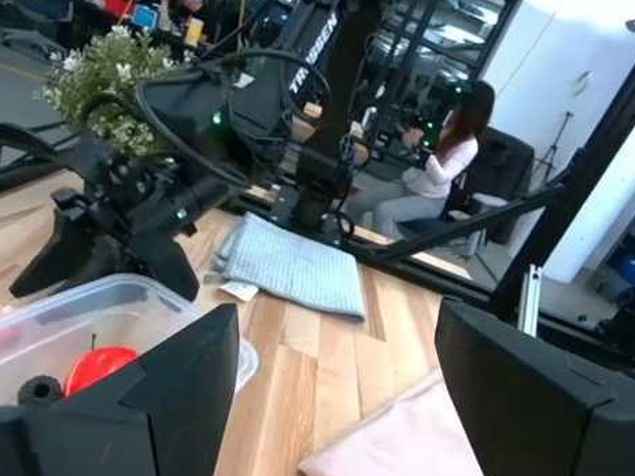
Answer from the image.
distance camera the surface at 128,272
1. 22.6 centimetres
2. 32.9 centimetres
2.
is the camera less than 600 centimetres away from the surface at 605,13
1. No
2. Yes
2.
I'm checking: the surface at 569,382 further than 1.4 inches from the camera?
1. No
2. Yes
2.
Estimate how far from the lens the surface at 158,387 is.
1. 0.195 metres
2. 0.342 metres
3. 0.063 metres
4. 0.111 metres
3.
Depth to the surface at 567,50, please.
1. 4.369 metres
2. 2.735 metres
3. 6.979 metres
1.
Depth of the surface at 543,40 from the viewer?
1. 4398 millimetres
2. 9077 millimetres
1.
